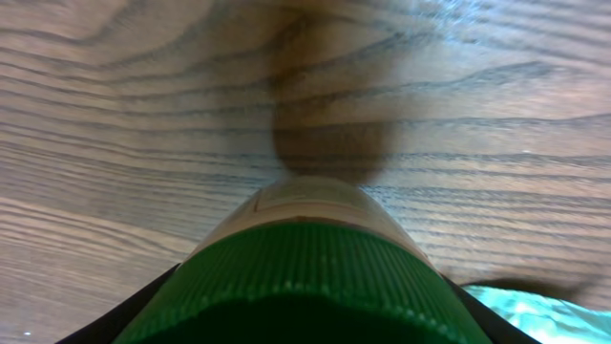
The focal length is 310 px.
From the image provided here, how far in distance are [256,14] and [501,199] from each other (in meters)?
0.12

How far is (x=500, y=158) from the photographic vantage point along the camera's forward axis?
12.4 centimetres

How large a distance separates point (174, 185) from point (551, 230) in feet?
0.58

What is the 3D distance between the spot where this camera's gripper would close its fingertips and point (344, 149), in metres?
0.06

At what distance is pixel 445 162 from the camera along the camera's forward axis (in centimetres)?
12.8

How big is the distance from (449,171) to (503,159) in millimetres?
21

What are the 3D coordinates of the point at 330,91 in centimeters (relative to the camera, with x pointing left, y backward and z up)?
(-0.9, -12.0, 3.2)

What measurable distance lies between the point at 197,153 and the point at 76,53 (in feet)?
0.20

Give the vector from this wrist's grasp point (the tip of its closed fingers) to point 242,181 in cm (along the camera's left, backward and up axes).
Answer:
(3.0, -5.3, 3.0)

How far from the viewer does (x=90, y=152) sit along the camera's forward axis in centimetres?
15.3

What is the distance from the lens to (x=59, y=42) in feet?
0.41

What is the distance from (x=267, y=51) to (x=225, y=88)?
0.93 inches

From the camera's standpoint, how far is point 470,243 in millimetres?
147

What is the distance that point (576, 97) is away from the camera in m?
0.11

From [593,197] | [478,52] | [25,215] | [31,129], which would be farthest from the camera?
[25,215]

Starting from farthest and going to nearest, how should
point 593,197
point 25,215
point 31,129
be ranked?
1. point 25,215
2. point 31,129
3. point 593,197

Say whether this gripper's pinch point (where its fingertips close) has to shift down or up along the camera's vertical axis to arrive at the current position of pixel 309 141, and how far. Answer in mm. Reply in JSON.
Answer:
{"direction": "up", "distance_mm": 47}

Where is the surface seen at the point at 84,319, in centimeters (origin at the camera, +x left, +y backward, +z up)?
(17.3, -23.8, -11.4)

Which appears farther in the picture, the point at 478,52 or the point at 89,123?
the point at 89,123

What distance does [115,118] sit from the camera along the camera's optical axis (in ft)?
0.46

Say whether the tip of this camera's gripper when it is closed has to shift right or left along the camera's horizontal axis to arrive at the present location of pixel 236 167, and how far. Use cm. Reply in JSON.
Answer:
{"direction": "left", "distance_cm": 3.2}

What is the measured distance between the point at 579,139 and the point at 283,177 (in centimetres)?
11.8

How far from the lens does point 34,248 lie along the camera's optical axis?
200 mm

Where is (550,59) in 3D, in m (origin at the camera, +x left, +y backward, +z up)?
(-0.082, -0.104, 0.038)

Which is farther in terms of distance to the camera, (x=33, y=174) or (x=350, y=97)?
(x=33, y=174)

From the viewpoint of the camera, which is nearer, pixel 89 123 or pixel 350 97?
pixel 350 97

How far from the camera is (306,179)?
134mm
